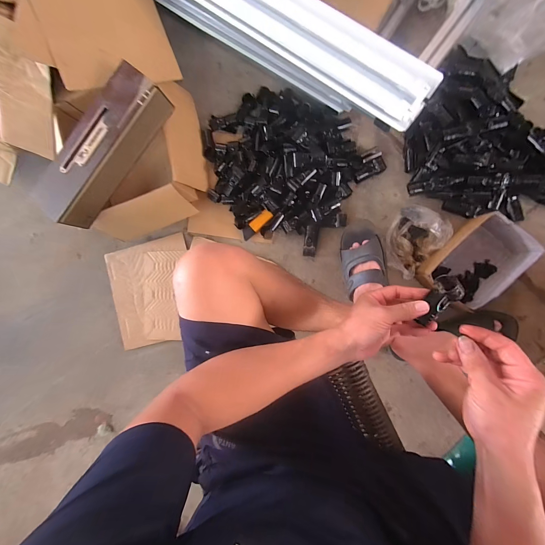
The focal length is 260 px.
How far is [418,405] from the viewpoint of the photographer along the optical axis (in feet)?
2.180

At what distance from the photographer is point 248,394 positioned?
1.179 ft

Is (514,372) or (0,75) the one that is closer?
(514,372)

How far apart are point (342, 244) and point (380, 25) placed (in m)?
0.579

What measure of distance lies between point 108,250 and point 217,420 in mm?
679

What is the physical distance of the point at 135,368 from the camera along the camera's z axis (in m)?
0.795

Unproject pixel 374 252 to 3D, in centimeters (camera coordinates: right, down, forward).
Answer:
(24.0, -4.7, 60.7)

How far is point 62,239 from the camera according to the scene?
822mm

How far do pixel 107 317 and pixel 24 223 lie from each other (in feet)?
1.342

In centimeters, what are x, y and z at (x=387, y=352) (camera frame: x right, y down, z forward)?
(30.7, 21.4, 69.1)

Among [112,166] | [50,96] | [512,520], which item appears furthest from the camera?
[50,96]

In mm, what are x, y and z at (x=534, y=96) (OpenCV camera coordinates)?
(665, -446, 651)

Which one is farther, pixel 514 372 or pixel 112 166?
pixel 112 166

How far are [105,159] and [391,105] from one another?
62.6 cm

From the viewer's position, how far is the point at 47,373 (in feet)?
2.974

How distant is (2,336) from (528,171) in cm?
160.3

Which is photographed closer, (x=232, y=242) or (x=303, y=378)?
(x=303, y=378)

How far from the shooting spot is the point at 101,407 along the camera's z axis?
840 millimetres

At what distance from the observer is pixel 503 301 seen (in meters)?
0.635

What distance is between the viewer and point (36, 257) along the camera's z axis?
882mm

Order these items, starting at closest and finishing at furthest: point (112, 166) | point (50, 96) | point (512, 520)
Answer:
point (512, 520)
point (112, 166)
point (50, 96)

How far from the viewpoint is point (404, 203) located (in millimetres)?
677

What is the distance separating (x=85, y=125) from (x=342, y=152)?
0.617 meters
